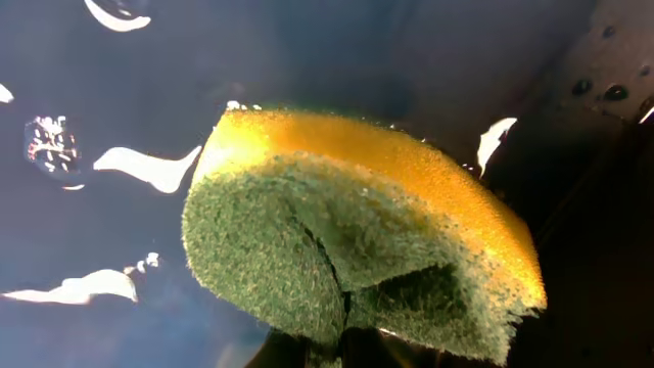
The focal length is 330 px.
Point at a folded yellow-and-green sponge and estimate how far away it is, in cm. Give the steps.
Position in the image: (357, 236)
Edge pixels: (294, 335), (430, 147)
Span in the image = sqrt((430 - 294)^2 + (335 - 147)^2) = 232 px
Physical span ≈ 4.7 cm
Distance = focal length * physical span / span in the image = 330 * 4.7 / 232 = 6.7 cm
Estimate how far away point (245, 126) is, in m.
0.063
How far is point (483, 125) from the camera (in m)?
0.078
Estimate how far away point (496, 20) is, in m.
0.066
